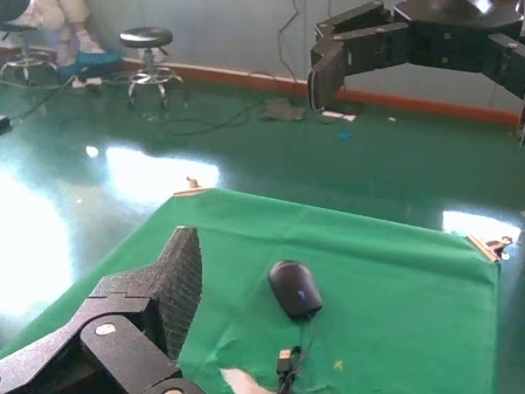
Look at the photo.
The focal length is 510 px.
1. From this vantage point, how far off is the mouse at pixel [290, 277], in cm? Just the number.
68.7
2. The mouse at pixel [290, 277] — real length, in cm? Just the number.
8.5
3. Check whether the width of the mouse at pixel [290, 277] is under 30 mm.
No.
